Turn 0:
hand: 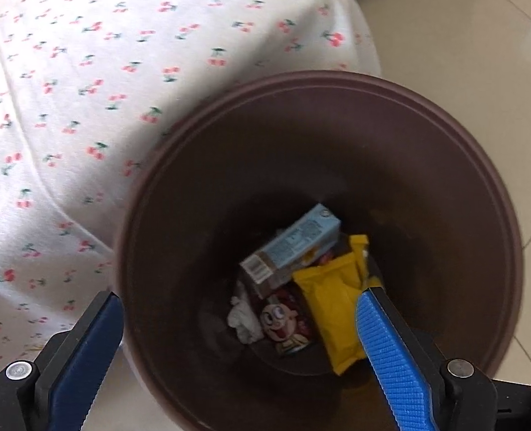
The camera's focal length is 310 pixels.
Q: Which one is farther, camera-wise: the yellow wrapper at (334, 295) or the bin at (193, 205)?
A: The yellow wrapper.
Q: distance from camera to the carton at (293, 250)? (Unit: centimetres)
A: Around 39.6 centimetres.
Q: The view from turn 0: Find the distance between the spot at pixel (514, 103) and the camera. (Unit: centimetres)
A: Around 50.0 centimetres.
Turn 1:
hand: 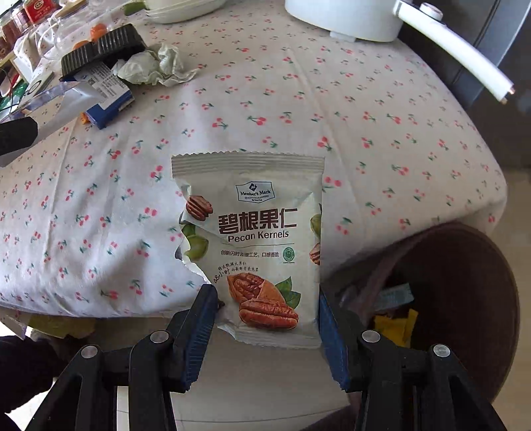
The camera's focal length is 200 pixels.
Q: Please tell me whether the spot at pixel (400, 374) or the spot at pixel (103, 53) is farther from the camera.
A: The spot at pixel (103, 53).
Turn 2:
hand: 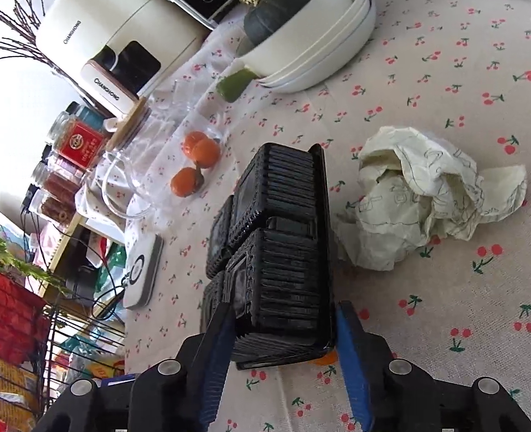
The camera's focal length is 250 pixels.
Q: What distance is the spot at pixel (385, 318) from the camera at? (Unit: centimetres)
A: Around 13.2 centimetres.
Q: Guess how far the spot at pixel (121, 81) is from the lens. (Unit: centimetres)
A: Around 41.6 centimetres.
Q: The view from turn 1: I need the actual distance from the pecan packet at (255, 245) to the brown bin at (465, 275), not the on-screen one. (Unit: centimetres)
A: Around 33.1 centimetres.
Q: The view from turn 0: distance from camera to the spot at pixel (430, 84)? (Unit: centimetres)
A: Around 51.8 centimetres.
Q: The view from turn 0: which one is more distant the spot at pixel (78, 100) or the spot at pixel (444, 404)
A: The spot at pixel (78, 100).
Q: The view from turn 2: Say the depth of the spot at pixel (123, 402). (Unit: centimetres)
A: Around 6.4 centimetres.
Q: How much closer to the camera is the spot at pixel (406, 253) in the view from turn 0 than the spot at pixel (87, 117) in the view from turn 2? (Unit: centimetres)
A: 23.5 centimetres.
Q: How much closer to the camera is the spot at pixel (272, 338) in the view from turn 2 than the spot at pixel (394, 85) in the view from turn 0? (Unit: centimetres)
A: 13.1 centimetres.
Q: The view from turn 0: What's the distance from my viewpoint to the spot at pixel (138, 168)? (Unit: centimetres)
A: Around 22.7 centimetres.
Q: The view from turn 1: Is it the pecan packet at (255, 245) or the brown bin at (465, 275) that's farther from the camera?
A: The brown bin.
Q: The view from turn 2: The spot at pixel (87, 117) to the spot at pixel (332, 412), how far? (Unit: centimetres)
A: Around 74.3 centimetres.
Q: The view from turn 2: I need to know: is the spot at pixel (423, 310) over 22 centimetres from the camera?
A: No.
